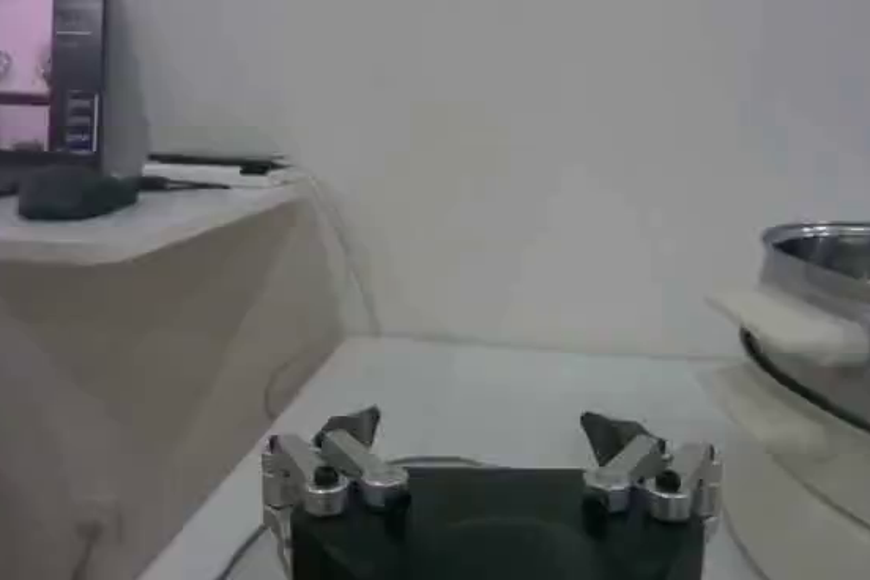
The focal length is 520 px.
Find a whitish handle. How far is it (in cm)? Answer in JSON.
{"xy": [791, 325], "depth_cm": 27.8}
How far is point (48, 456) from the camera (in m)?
0.863
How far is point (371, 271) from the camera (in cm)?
69.6
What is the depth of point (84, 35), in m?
0.652
